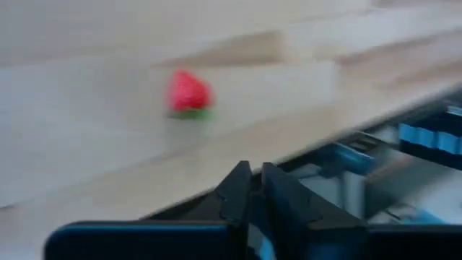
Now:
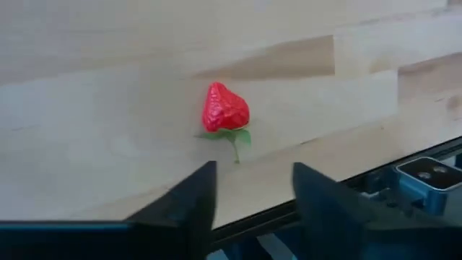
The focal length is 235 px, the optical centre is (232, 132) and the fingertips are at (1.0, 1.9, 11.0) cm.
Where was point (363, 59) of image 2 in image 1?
[306, 50]
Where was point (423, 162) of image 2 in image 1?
[357, 135]
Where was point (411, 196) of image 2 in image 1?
[346, 162]
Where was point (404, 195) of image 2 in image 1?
[341, 162]
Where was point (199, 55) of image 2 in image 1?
[165, 46]
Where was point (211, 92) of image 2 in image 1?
[176, 78]
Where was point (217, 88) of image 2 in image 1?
[181, 76]
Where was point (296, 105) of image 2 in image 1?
[251, 89]
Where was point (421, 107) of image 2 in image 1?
[355, 92]
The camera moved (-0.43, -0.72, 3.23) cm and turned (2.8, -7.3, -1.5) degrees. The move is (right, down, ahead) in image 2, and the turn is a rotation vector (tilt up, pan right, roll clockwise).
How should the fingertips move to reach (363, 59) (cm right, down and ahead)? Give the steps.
In image 1: (306, 50)
Lens distortion: small
With the camera's turn undone = (306, 50) rotated by (-2.8, 7.3, 1.5) degrees = (341, 61)
Disparity in x = 341 - 363 = -22 px
Pixels from centre = 341 - 232 = 109 px
Depth = (focal length · move right - pixels from centre · move ahead) / disparity = (235 · (-0.43) - 109 · 3.23) / (-22) = (-101.05 - 352.07) / (-22) = -453.12 / (-22) = 20.6 cm
Right of the camera ≈ 11.7 cm
Down from the camera ≈ -6.4 cm
Offset = (right, down, depth) - fingertips = (11.7, -6.4, 20.6) - (1.0, 1.9, 11.0) = (10.7, -8.3, 9.6) cm
Between the fingers? no
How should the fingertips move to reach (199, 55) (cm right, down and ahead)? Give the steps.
In image 1: (165, 46)
Lens distortion: small
With the camera's turn undone = (165, 46) rotated by (-2.8, 7.3, 1.5) degrees = (199, 60)
Disparity in y = 60 - 55 = 5 px, too small to triangulate
Estimated depth ≈ 15.7 cm
Right of the camera = (x - centre x) · depth / focal length = (199 - 232) · 15.7 / 235 = -2.2 cm
Down from the camera = (y - centre y) · depth / focal length = (55 - 132) · 15.7 / 235 = -5.1 cm
Offset = (right, down, depth) - fingertips = (-2.2, -5.1, 15.7) - (1.0, 1.9, 11.0) = (-3.2, -7.0, 4.7) cm
Between the fingers? no
